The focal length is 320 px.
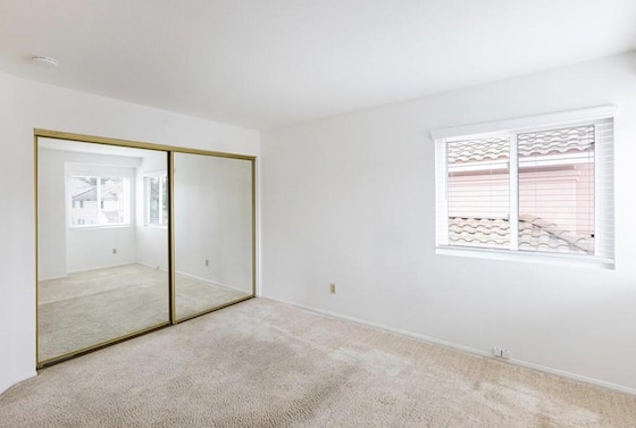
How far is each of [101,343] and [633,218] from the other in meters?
4.63

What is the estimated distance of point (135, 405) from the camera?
2165mm

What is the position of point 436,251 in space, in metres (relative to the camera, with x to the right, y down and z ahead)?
(1.17, 0.37, 3.23)

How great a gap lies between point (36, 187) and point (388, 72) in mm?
3140

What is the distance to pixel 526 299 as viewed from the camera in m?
2.78

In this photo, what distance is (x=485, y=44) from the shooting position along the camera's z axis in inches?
87.2

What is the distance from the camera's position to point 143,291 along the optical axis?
3.68 meters

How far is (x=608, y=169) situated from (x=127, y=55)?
3.62 metres

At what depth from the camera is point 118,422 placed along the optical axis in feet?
6.53

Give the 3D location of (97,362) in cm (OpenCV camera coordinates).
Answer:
(-199, 133, 274)

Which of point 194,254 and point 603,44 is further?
point 194,254

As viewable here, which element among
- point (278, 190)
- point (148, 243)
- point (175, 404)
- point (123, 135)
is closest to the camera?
point (175, 404)

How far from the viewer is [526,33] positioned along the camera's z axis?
2.08 meters

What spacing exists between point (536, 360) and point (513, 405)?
68 centimetres

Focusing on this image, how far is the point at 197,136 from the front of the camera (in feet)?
12.8

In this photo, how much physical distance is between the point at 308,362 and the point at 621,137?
2.99 metres

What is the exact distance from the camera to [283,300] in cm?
450

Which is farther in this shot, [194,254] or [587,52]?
[194,254]

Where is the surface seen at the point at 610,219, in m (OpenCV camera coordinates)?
(2.19, 0.04, 2.50)

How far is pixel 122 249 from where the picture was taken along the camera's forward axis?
3.70 m

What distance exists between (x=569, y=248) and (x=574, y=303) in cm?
45

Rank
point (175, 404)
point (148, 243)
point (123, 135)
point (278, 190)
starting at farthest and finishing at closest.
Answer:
point (278, 190) → point (148, 243) → point (123, 135) → point (175, 404)

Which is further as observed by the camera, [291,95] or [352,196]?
[352,196]
